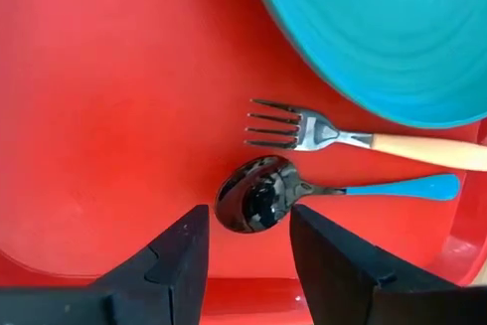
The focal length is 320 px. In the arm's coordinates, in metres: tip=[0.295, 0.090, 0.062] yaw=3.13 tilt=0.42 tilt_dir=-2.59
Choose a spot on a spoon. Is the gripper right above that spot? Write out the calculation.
Spoon: pixel (265, 193)
Where the gripper would land: (205, 187)
Gap right in the picture ≈ 0.027 m
Gap up in the picture ≈ -0.002 m
Picture right, in the arm's axes = (cos(yaw), sin(yaw)) = (cos(3.13), sin(3.13)) = (-1.000, 0.012)
Picture up, in the arm's axes = (-sin(yaw), cos(yaw)) = (-0.012, -1.000)
Move = gap right × picture right + gap up × picture up = 0.027 × (-1.000, 0.012) + (-0.002) × (-0.012, -1.000) = (-0.027, 0.002) m
Target = tip + move = (0.295, 0.090) + (-0.027, 0.002) = (0.268, 0.092) m
Distance to move = √((-0.027)² + 0.002²) = 0.027 m
Lined up (within 0.02 m)? 0.027 ≥ 0.02, so no
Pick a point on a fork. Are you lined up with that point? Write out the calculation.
Fork: pixel (363, 144)
Where the gripper would land: (205, 187)
Gap right in the picture ≈ 0.100 m
Gap up in the picture ≈ 0.020 m
Picture right, in the arm's axes = (cos(yaw), sin(yaw)) = (cos(3.13), sin(3.13)) = (-1.000, 0.012)
Picture up, in the arm's axes = (-sin(yaw), cos(yaw)) = (-0.012, -1.000)
Move = gap right × picture right + gap up × picture up = 0.100 × (-1.000, 0.012) + 0.020 × (-0.012, -1.000) = (-0.100, -0.019) m
Target = tip + move = (0.295, 0.090) + (-0.100, -0.019) = (0.195, 0.071) m
Distance to move = √((-0.100)² + (-0.019)²) = 0.102 m
Lined up (within 0.02 m)? 0.102 ≥ 0.02, so no
